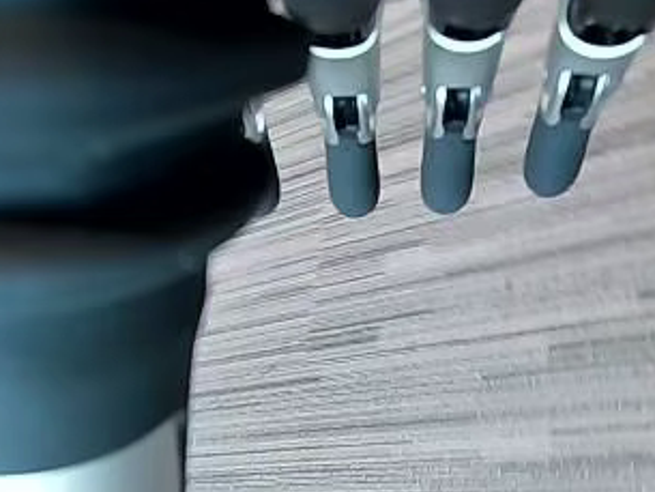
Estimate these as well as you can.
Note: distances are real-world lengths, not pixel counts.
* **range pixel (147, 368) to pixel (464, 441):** 662 millimeters
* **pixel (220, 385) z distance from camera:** 902 millimeters
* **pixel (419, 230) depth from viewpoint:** 830 millimeters
